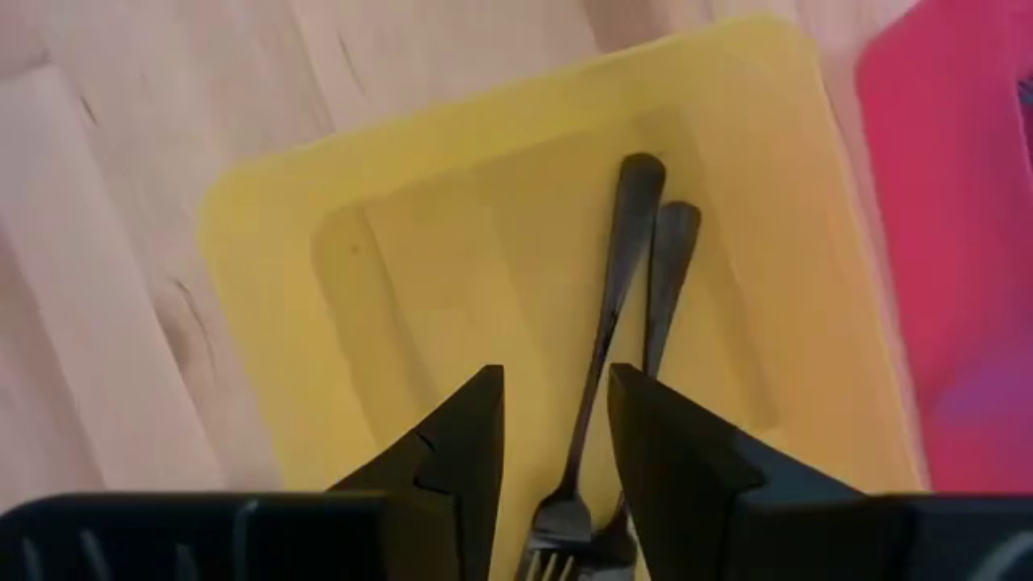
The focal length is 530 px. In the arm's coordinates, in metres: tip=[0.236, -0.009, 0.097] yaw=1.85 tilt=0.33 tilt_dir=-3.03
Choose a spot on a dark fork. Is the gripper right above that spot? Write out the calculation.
Dark fork: at (560, 525)
Where the gripper would land: (523, 328)
Offset right in the image ≈ 0.016 m
Offset up in the image ≈ -0.083 m
Image right, in the arm's axes = (cos(yaw), sin(yaw)) = (cos(1.85), sin(1.85)) = (-0.276, 0.961)
Image up, in the arm's axes = (-sin(yaw), cos(yaw)) = (-0.961, -0.276)
Move = offset right × image right + offset up × image up = 0.016 × (-0.276, 0.961) + (-0.083) × (-0.961, -0.276) = (0.075, 0.038) m
New position = tip + move = (0.236, -0.009) + (0.075, 0.038) = (0.311, 0.029) m
Length of the move = √(0.075² + 0.038²) = 0.084 m
Lined up (within 0.02 m)? 0.084 ≥ 0.02, so no
